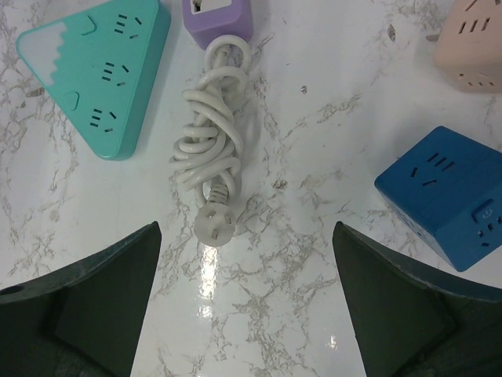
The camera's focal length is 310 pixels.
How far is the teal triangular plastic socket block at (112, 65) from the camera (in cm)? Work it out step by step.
Physical size ≈ 12.4 cm
Endpoints: (60, 107), (169, 22)
Apparent size = √((169 - 60)² + (107 - 22)²) = 138 px
Depth = focal length × physical size / apparent size = 310 × 12.4 / 138 = 27.9 cm
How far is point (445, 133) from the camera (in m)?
0.196
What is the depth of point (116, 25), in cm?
26.1
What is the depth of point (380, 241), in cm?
25.1
